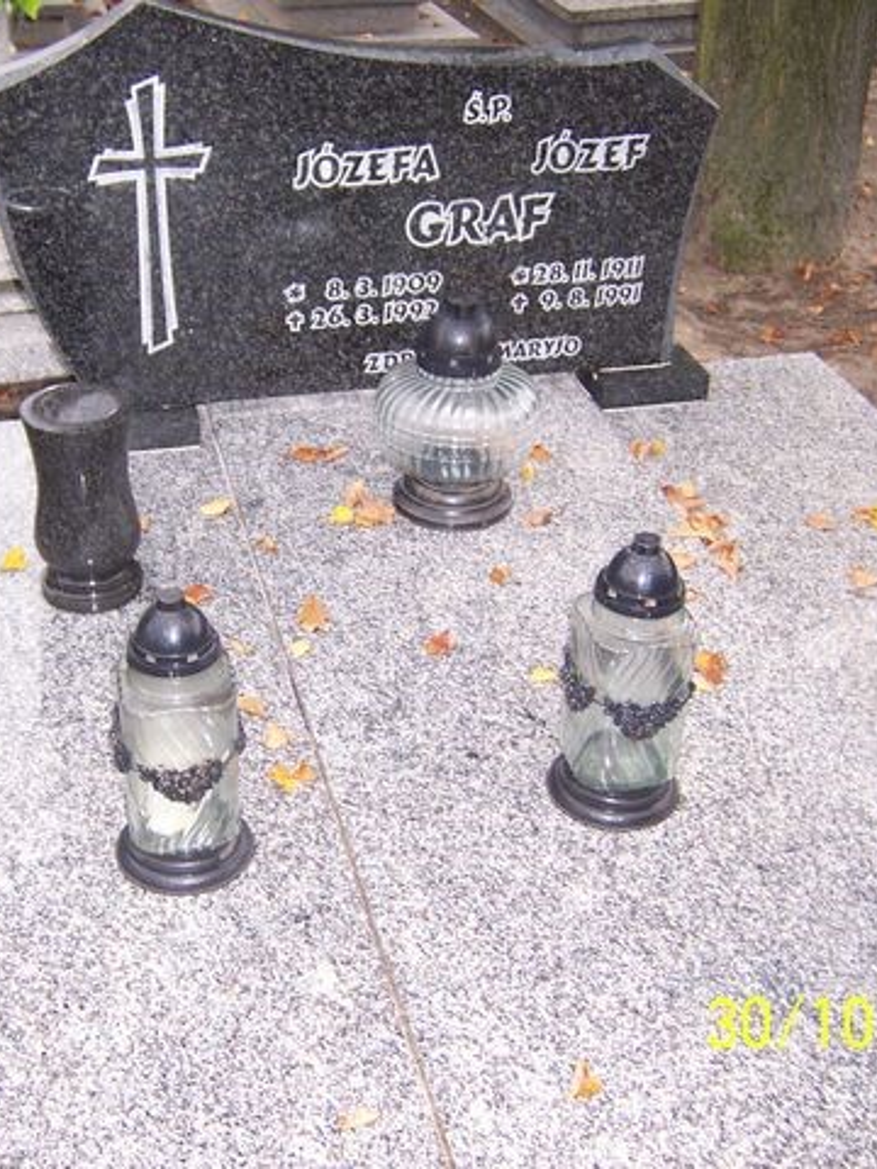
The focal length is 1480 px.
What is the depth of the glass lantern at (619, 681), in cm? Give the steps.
Endpoints: (644, 532), (608, 829)
Real span ≈ 31.7 cm
Apparent span = sqrt((644 - 608)^2 + (829 - 532)^2) = 299 px
Distance = focal length * real span / apparent span = 1480 * 31.7 / 299 = 156.9 cm
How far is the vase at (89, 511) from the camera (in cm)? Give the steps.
Endpoints: (69, 382), (97, 613)
Real span ≈ 29.9 cm
Apparent span = sqrt((97 - 69)^2 + (613 - 382)^2) = 233 px
Distance = focal length * real span / apparent span = 1480 * 29.9 / 233 = 189.9 cm
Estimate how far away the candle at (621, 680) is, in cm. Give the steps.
Endpoints: (643, 531), (609, 829)
Real span ≈ 31.8 cm
Apparent span = sqrt((643 - 609)^2 + (829 - 531)^2) = 300 px
Distance = focal length * real span / apparent span = 1480 * 31.8 / 300 = 156.9 cm
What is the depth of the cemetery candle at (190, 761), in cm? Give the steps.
Endpoints: (177, 590), (186, 895)
Real span ≈ 30.2 cm
Apparent span = sqrt((186 - 177)^2 + (895 - 590)^2) = 305 px
Distance = focal length * real span / apparent span = 1480 * 30.2 / 305 = 146.5 cm
